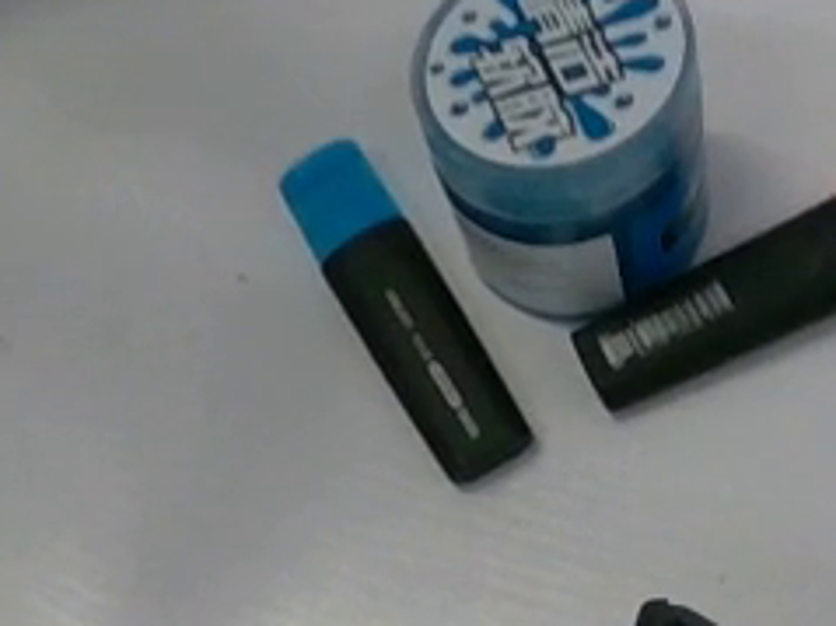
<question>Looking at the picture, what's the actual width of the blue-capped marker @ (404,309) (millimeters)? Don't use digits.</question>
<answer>twenty-five millimetres</answer>
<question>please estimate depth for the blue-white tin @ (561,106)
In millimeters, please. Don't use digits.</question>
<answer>three hundred one millimetres</answer>
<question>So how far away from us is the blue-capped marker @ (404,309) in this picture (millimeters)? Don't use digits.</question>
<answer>three hundred fifty-seven millimetres</answer>
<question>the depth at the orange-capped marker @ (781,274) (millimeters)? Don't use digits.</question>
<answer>three hundred twenty-eight millimetres</answer>
